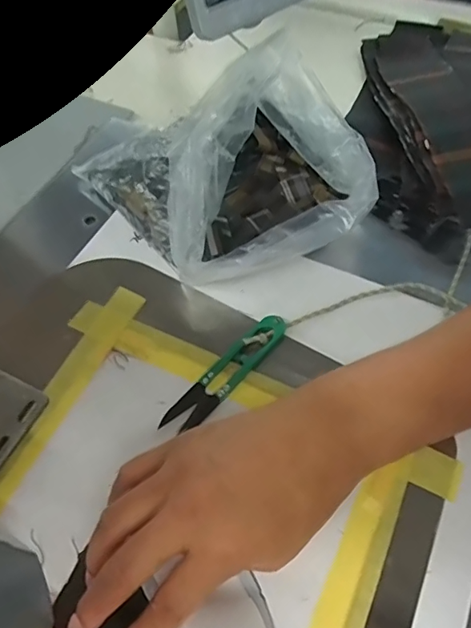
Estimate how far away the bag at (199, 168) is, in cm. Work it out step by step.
Edge pixels: (94, 203), (315, 75)
Real size ≈ 19.5 cm
Size in pixels = √((315 − 94)² + (203 − 75)²) = 255 px
Focal length ≈ 500 px
Distance from the camera = focal length × real size / size in pixels = 500 × 19.5 / 255 = 38.2 cm
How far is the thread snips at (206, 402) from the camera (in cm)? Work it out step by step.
Edge pixels: (270, 315), (159, 428)
Real size ≈ 10.4 cm
Size in pixels = √((270 − 159)² + (428 − 315)²) = 158 px
Distance from the camera = focal length × real size / size in pixels = 500 × 10.4 / 158 = 32.9 cm
